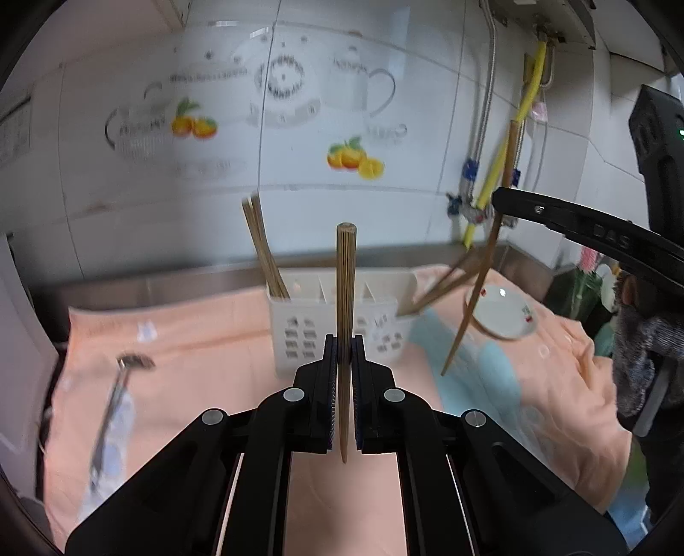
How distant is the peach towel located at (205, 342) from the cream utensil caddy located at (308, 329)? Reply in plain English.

I get 7.5 in.

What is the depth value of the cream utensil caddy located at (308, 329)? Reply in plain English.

I'd say 11.9 in.

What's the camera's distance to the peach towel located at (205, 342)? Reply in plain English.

I'd estimate 14.4 in.

